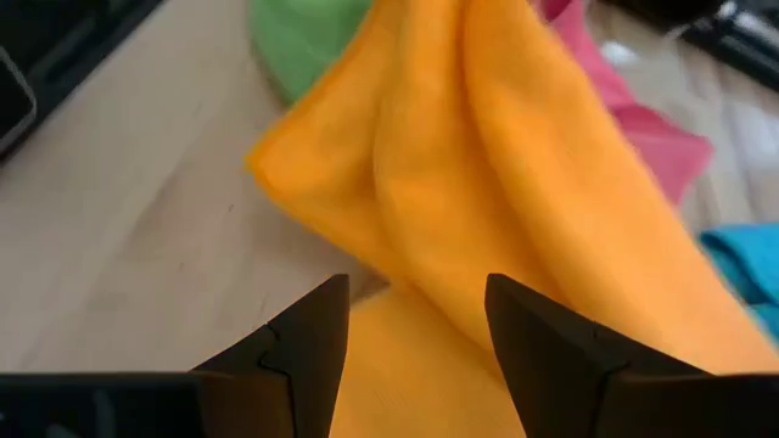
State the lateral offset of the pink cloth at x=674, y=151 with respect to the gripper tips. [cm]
Best guess: 19.3cm right.
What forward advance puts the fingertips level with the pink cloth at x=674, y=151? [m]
That'd be 0.181m.
